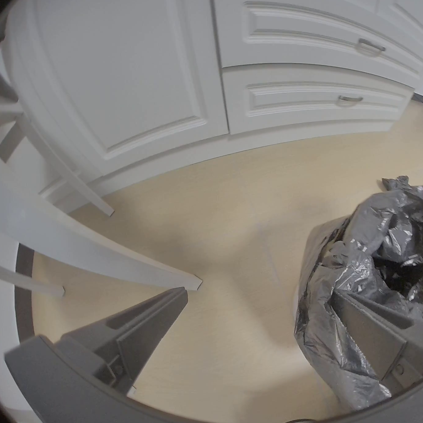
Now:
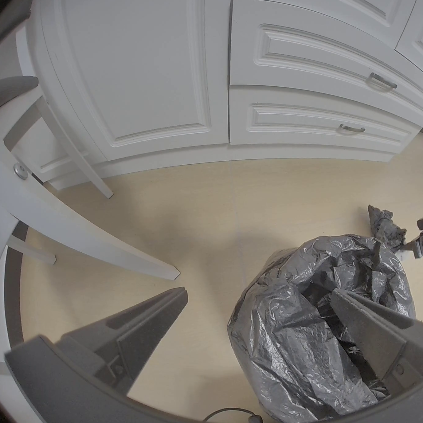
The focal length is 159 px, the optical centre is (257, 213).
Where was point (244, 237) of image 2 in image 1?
[265, 229]
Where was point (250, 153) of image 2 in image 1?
[252, 141]
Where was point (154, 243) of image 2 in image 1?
[167, 254]
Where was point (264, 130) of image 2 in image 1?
[263, 113]
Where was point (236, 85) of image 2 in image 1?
[229, 67]
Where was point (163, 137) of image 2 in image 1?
[158, 138]
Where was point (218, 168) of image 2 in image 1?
[222, 163]
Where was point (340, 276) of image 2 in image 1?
[397, 239]
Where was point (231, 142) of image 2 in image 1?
[231, 132]
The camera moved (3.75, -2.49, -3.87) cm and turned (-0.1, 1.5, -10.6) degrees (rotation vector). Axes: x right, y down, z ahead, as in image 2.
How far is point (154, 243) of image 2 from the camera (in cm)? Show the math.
In image 1: (167, 254)
Lens distortion: too large to triangulate
Depth ≈ 37.9 cm
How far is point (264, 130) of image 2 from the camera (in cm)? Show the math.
In image 1: (263, 113)
Lens distortion: too large to triangulate
Depth ≈ 43.0 cm
